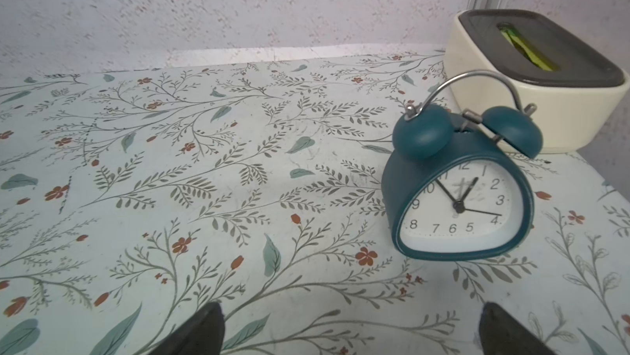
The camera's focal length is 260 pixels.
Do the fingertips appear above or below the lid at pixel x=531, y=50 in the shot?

below

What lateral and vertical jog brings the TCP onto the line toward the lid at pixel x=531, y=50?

right by 188 mm / up by 68 mm

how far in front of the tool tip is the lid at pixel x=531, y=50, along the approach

240 mm

